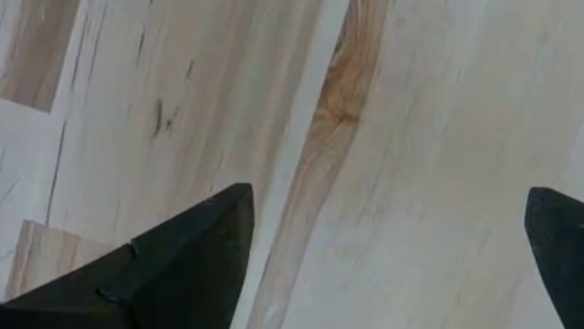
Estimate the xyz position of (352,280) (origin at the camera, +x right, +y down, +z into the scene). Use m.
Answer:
(0.022, 0.042, 0.173)

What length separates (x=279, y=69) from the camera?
0.533 ft

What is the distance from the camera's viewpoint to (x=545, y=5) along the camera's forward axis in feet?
0.484

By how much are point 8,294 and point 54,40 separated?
95mm

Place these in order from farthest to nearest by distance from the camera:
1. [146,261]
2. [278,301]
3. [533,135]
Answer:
[278,301] > [533,135] > [146,261]

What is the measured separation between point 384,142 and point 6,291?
14.9cm

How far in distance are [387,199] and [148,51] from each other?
98mm

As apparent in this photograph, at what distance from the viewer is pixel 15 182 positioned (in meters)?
0.181

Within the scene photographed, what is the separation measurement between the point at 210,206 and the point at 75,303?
0.115ft

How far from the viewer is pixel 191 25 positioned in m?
0.163

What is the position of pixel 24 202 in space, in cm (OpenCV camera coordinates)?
(-9.5, 1.3, 18.2)

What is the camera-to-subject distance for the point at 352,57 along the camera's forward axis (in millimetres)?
159

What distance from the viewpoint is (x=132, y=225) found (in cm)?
17.9

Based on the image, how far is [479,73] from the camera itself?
154mm

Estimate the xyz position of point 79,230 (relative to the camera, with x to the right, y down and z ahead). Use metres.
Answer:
(-0.076, 0.023, 0.182)

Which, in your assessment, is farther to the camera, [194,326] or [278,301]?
[278,301]

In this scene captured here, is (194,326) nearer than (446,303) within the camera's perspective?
Yes

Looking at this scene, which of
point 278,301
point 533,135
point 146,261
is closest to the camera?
point 146,261

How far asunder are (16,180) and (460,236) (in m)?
0.160

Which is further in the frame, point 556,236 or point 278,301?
point 278,301

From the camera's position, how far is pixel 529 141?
156 mm

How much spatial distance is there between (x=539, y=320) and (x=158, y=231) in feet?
0.487

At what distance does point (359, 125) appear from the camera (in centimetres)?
16.3
